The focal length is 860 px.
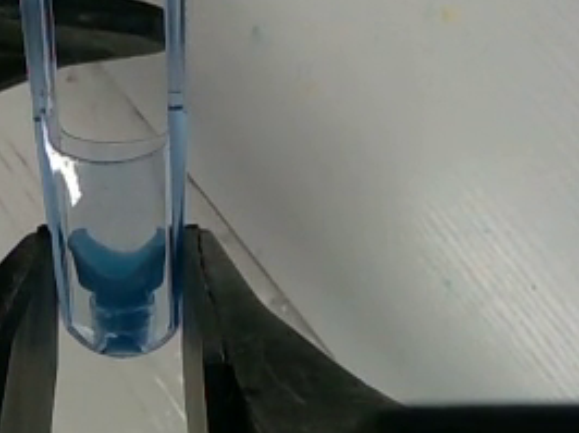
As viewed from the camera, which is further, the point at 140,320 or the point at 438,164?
the point at 438,164

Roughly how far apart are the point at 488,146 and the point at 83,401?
0.269 meters

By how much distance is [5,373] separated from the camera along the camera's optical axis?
84 millimetres

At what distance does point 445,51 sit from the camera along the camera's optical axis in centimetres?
36.2

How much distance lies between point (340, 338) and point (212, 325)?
0.321 metres

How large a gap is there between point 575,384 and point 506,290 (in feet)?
0.149

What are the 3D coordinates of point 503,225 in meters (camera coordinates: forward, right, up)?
(0.372, 0.086, -0.003)

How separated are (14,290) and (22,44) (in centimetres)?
8.1

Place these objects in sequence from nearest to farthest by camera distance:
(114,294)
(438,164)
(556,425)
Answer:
1. (556,425)
2. (114,294)
3. (438,164)

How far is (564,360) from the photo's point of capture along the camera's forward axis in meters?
0.377

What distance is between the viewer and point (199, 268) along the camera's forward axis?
0.119m

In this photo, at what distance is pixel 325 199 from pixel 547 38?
11.6cm

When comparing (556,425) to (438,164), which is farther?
(438,164)

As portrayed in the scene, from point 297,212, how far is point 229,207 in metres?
0.035

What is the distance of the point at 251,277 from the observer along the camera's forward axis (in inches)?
16.72

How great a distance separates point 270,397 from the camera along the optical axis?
3.09 inches

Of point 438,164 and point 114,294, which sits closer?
point 114,294

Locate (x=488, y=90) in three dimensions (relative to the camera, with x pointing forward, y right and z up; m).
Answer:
(0.360, 0.079, 0.051)

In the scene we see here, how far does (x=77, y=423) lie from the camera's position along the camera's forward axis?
0.496 m

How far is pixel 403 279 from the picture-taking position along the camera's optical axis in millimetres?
395

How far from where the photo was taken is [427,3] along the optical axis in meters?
0.359

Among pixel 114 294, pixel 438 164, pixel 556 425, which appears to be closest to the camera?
pixel 556 425

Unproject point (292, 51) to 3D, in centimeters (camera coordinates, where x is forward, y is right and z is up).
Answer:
(38.7, 0.1, 7.4)
